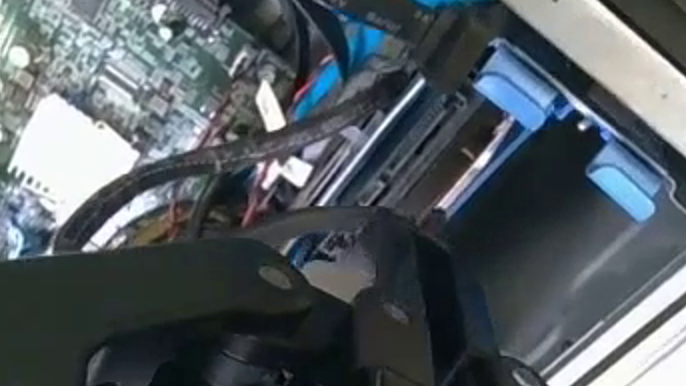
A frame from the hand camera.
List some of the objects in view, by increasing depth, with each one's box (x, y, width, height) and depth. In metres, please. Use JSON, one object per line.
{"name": "blue plastic latch", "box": [474, 44, 88, 88], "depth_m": 0.161}
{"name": "blue plastic latch", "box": [588, 140, 76, 82], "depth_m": 0.167}
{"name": "black cable", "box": [184, 174, 42, 66], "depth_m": 0.284}

